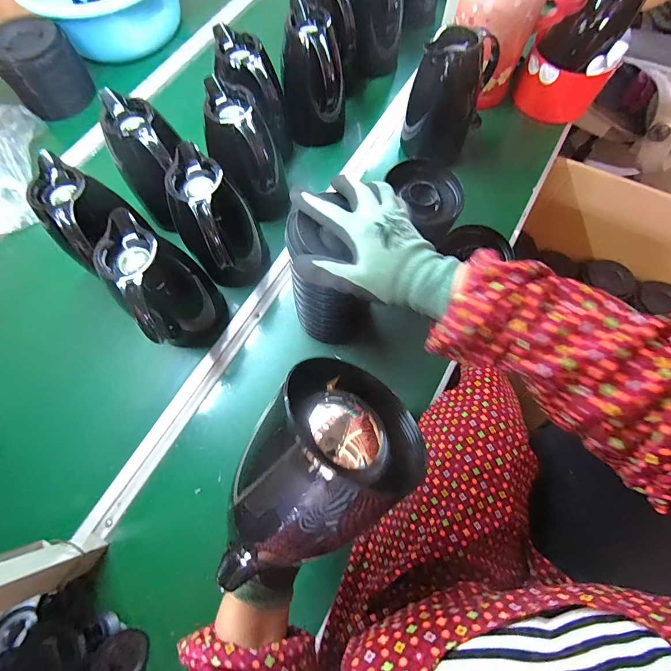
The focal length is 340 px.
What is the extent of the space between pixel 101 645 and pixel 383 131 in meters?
0.977

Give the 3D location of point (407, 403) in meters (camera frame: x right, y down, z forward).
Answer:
(0.121, 0.113, 0.566)

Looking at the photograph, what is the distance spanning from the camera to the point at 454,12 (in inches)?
27.39

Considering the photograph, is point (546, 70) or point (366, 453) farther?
point (546, 70)

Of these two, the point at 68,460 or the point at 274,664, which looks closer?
the point at 274,664

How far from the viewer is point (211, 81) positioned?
1.738ft

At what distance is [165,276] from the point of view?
47.4 centimetres

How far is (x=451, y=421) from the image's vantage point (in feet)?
1.453

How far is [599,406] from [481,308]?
0.342 feet

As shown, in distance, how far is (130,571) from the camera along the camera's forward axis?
0.482 meters

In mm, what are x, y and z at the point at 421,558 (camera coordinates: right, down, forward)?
(92, 240, 364)

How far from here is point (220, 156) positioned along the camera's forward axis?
563mm

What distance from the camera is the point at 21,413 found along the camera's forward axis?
635 mm

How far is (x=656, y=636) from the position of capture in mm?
201

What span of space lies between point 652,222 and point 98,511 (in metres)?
1.253

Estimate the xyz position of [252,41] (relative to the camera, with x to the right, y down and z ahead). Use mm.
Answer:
(-138, -490, 564)

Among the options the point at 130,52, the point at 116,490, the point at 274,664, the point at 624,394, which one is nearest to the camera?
the point at 624,394

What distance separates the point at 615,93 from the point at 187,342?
1.482m

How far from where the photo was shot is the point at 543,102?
2.374 feet

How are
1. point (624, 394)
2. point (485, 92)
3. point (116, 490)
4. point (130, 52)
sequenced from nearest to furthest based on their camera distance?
point (624, 394), point (116, 490), point (485, 92), point (130, 52)

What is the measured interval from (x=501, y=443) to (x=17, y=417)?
0.819m

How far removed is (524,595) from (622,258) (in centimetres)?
96.9

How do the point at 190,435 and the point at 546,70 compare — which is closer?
the point at 190,435
